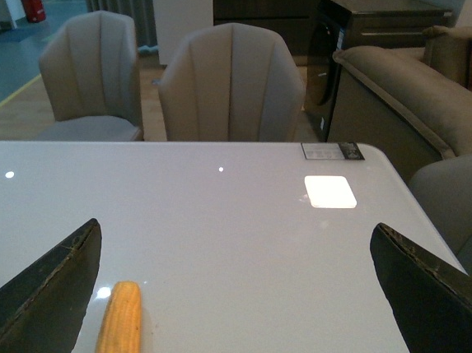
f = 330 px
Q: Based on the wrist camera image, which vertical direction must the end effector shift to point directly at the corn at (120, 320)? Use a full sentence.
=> Aiming the end effector at the corn at (120, 320) requires, in the camera image, a move down.
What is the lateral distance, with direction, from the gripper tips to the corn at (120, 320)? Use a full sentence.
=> Seen from the wrist camera, the corn at (120, 320) is offset from the fingertips by 4.3 inches to the left.
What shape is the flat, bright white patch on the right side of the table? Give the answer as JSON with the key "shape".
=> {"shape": "square"}
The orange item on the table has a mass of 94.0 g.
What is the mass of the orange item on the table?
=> 94.0 g
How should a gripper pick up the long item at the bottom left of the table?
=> Close the jaws gently across its narrow width so it doesn't roll or get crushed.
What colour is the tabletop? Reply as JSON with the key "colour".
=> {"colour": "white"}
